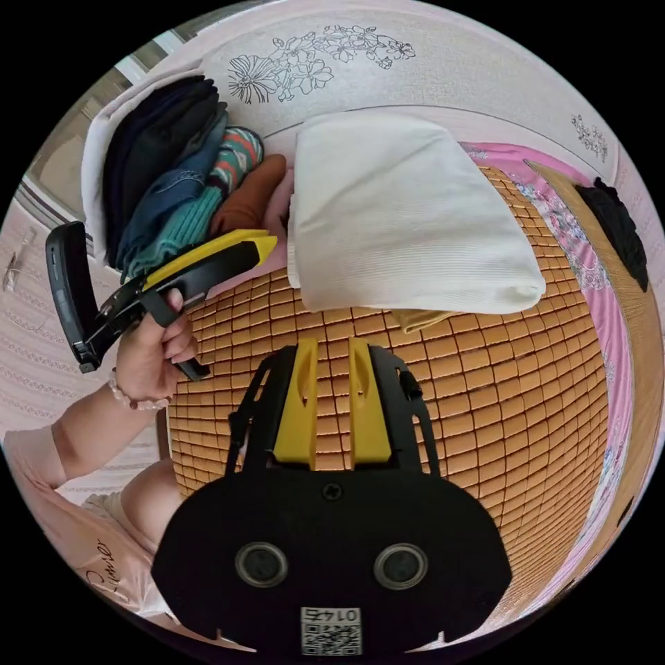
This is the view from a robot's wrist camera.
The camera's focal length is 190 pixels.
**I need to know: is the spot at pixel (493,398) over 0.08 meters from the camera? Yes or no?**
Yes.

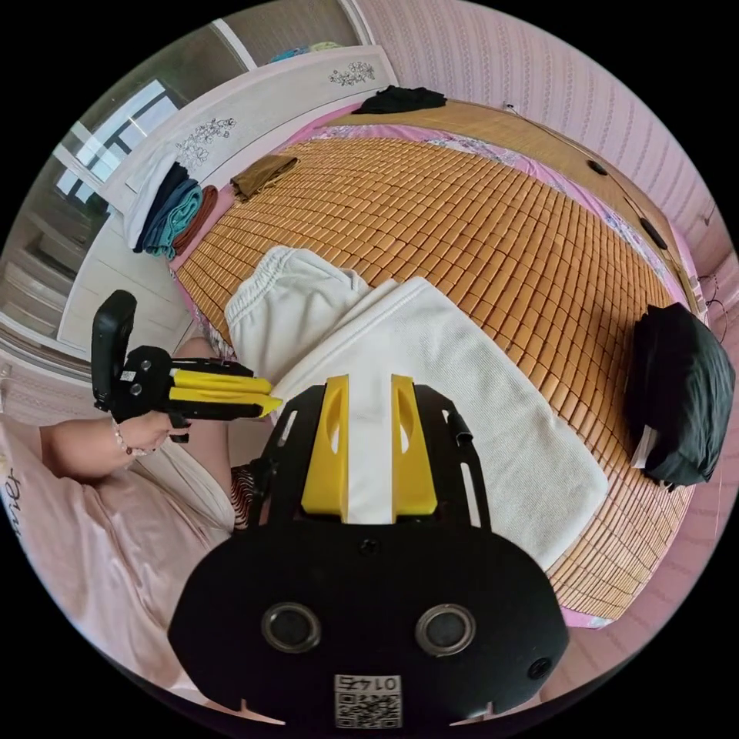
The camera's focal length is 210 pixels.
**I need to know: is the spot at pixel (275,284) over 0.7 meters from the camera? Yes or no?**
No.

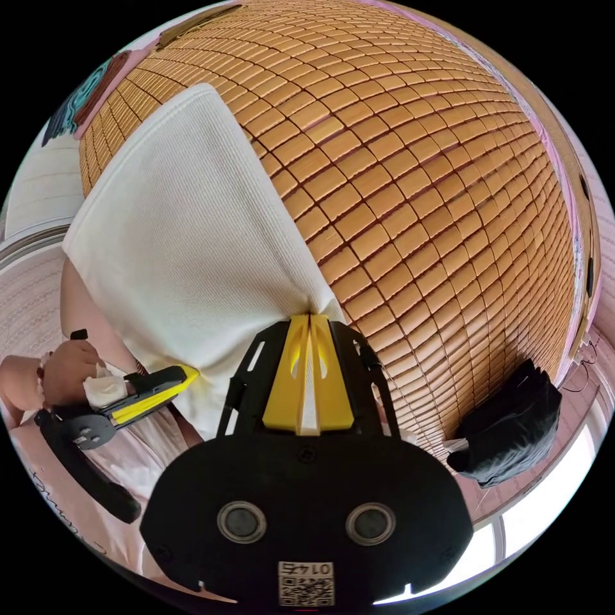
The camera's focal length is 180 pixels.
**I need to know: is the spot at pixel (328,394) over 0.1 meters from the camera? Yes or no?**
No.

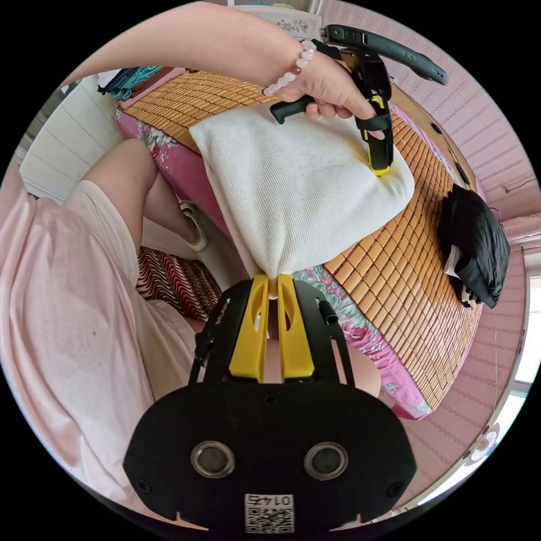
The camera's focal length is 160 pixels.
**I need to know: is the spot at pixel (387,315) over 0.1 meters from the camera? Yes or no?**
Yes.

